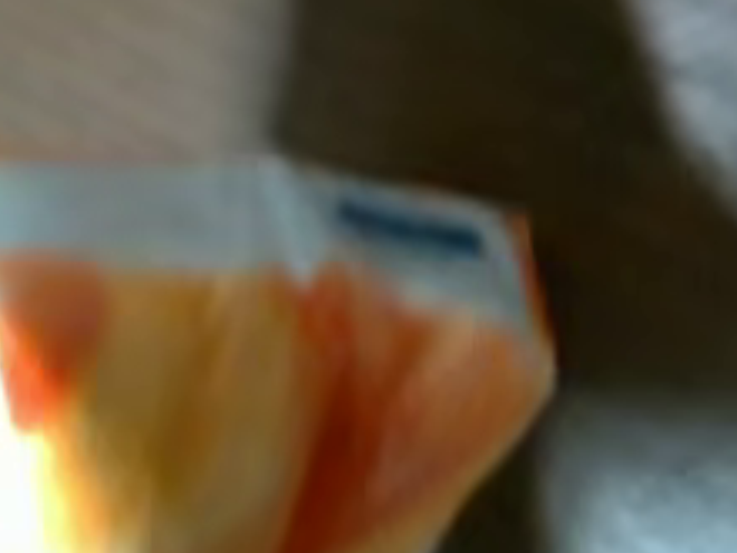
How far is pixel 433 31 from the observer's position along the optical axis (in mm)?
96

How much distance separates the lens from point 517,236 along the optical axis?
9.7 centimetres

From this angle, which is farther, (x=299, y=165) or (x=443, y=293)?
(x=299, y=165)

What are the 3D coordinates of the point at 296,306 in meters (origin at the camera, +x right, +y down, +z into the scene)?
(-0.006, 0.002, 0.081)

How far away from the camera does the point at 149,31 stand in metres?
0.114

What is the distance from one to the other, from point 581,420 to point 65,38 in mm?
70

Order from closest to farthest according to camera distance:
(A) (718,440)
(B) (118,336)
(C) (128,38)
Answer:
(B) (118,336) → (A) (718,440) → (C) (128,38)

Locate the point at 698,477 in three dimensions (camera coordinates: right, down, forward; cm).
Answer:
(2.7, 1.7, 9.7)

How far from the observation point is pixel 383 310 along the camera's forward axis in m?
0.086

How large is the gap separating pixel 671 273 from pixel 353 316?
26 mm

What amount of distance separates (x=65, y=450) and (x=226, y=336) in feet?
0.046

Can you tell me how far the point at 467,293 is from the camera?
9.1cm

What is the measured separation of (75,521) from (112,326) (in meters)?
0.014

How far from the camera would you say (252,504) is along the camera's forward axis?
0.258 ft

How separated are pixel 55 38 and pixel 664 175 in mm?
70

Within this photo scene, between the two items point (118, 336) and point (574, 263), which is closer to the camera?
point (118, 336)

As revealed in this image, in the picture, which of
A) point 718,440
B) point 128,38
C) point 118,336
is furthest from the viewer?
point 128,38

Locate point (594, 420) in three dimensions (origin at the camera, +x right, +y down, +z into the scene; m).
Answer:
(0.019, 0.013, 0.101)

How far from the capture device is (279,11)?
0.104m

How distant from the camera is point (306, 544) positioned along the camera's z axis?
0.086 meters

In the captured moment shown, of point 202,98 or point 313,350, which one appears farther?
point 202,98

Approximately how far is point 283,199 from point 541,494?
0.132 ft

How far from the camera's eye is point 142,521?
7.5 cm
